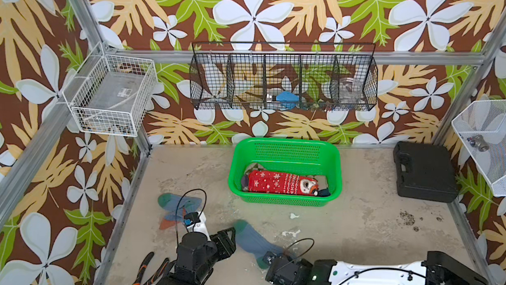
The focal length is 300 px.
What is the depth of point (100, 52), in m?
0.910
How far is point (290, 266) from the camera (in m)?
0.634
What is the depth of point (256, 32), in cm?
90.4
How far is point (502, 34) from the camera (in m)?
0.879
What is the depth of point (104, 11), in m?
0.861
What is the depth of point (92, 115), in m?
0.777
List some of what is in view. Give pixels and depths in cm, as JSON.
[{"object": "cream purple striped sock", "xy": [323, 190], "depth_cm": 105.4}, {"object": "brown argyle sock", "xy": [255, 166], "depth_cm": 111.4}, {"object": "red christmas sock", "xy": [257, 181], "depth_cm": 106.0}, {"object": "black plastic tool case", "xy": [426, 171], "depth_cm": 109.8}, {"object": "green plastic basket", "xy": [301, 172], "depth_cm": 114.0}, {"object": "white wire basket", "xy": [109, 95], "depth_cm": 86.2}]
